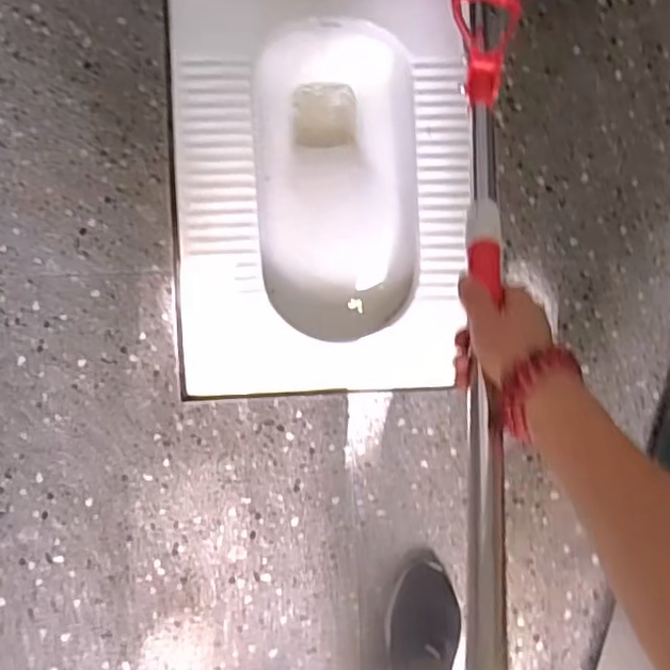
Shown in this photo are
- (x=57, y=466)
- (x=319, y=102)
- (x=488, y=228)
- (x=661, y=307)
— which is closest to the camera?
(x=488, y=228)

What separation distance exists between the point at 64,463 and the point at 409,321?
0.494 metres

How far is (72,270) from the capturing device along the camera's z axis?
894 millimetres

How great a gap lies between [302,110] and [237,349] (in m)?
0.434

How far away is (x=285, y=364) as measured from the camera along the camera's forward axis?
92.6 centimetres

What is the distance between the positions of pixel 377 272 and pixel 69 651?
0.659 m

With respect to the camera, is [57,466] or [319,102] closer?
[57,466]

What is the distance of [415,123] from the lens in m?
0.956

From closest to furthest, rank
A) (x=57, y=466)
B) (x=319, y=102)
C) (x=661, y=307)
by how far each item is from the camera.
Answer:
(x=57, y=466) → (x=661, y=307) → (x=319, y=102)

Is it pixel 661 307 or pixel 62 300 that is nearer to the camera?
pixel 62 300

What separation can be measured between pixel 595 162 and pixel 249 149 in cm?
50.0

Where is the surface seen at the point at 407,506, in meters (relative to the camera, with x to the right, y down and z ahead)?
(0.099, 0.235, 0.934)

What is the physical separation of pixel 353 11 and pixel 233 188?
0.297m

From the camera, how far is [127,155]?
2.948 feet

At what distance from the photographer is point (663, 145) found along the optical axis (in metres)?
0.994

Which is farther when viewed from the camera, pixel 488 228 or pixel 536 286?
pixel 536 286

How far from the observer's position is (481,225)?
587 mm

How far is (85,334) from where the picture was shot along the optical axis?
2.936ft

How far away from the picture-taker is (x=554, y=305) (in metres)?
0.965

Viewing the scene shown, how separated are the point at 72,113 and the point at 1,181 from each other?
0.127m

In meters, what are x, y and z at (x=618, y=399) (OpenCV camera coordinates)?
(0.409, 0.093, 0.976)

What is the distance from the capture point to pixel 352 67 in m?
1.057

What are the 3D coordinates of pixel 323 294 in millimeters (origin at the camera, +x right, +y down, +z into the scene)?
(-16, -59, 998)
